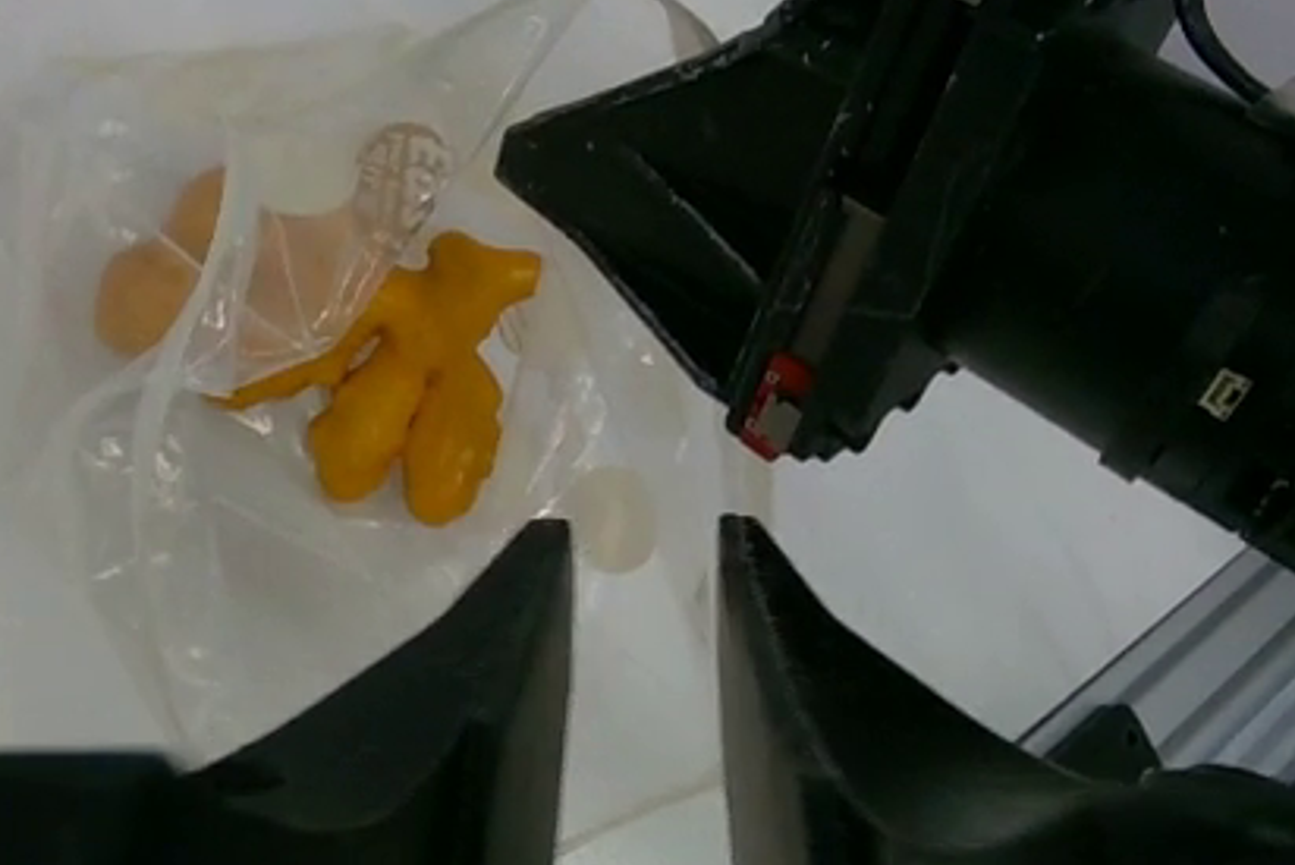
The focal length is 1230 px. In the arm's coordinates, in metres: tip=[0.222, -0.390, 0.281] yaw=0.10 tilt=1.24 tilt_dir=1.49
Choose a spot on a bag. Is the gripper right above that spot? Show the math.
Bag: at (243, 592)
Going straight down, the gripper lands at: (235, 697)
Gap right in the picture ≈ -0.001 m
Gap up in the picture ≈ 0.031 m
Picture right, in the arm's axes = (cos(yaw), sin(yaw)) = (cos(0.10), sin(0.10)) = (0.995, 0.100)
Picture up, in the arm's axes = (-sin(yaw), cos(yaw)) = (-0.100, 0.995)
Move = gap right × picture right + gap up × picture up = -0.001 × (0.995, 0.100) + 0.031 × (-0.100, 0.995) = (-0.004, 0.031) m
Target = tip + move = (0.222, -0.390) + (-0.004, 0.031) = (0.218, -0.359) m
Length of the move = √((-0.004)² + 0.031²) = 0.031 m
Lined up (within 0.02 m)? 0.031 ≥ 0.02, so no
